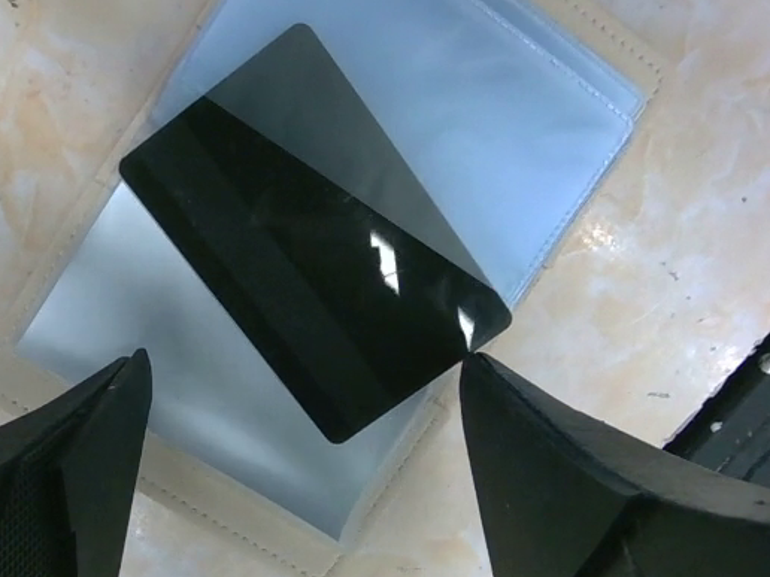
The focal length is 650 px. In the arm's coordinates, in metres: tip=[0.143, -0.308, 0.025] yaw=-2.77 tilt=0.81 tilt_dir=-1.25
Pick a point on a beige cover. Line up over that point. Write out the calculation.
Beige cover: at (179, 480)
Going straight down, the gripper lands at: (302, 366)
Offset right in the picture ≈ -0.030 m
Offset up in the picture ≈ -0.031 m
Picture right, in the arm's axes = (cos(yaw), sin(yaw)) = (cos(-2.77), sin(-2.77)) = (-0.932, -0.363)
Picture up, in the arm's axes = (-sin(yaw), cos(yaw)) = (0.363, -0.932)
Move = offset right * picture right + offset up * picture up = -0.030 * (-0.932, -0.363) + (-0.031) * (0.363, -0.932) = (0.017, 0.040) m
Goal = tip + move = (0.143, -0.308) + (0.017, 0.040) = (0.160, -0.268) m
Length of the move = sqrt(0.017^2 + 0.040^2) = 0.043 m
Lined up already (within 0.02 m)? 0.043 >= 0.02, so no
